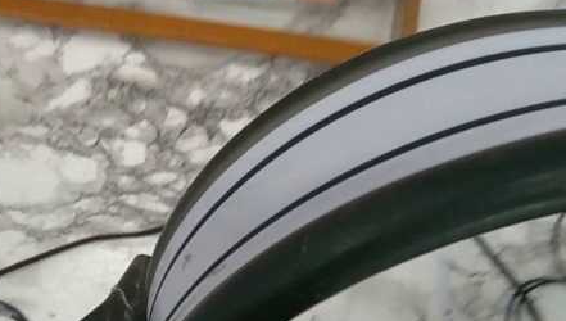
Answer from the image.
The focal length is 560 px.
How far does the point at (386, 166) lie from the point of view of this shot (cm)?
7.0 cm.
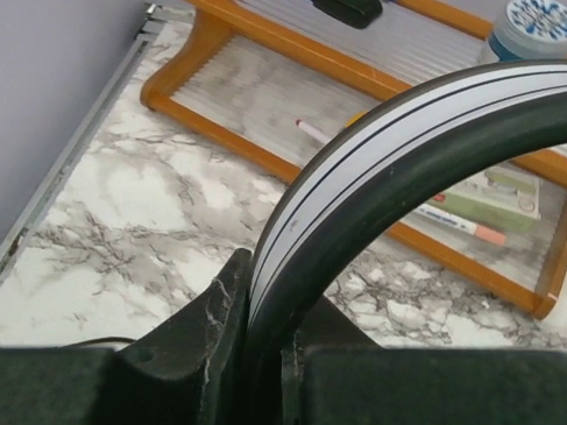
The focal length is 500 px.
How far does the point at (148, 220) lie from the point of view of this shot (cm)?
53.2 cm.
